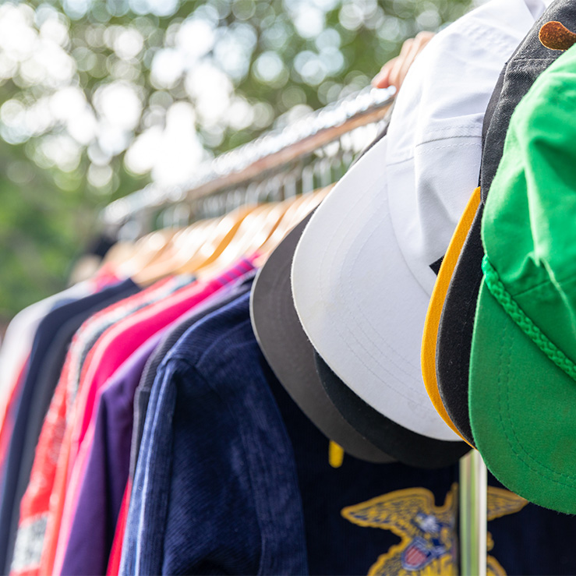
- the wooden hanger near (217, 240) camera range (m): 1.194
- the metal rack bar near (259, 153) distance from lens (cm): 111.2
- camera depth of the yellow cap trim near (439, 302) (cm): 53.8
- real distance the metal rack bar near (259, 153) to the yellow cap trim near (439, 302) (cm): 64.9
